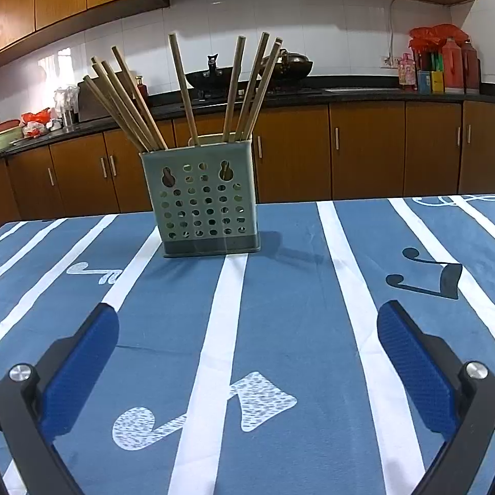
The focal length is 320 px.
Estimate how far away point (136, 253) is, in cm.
42.4
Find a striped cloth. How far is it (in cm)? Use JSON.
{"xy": [248, 412], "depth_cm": 19.1}
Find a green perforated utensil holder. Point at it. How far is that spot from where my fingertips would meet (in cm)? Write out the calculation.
Where the fingertips would meet: at (251, 305), depth ~ 12.9 cm
Green perforated utensil holder: at (203, 188), depth ~ 36.8 cm
Forward = object depth - fingertip depth = 36.8 - 12.9 = 23.9 cm
Right of the fingertips ~ -5.5 cm
Down from the fingertips ~ -7.2 cm
Distance = sqrt(forward**2 + right**2 + down**2) = sqrt(23.9**2 + (-5.5)**2 + (-7.2)**2) = 25.6 cm
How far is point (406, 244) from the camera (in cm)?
37.6
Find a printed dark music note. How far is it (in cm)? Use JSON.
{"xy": [450, 276], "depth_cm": 29.8}
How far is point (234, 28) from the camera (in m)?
1.74
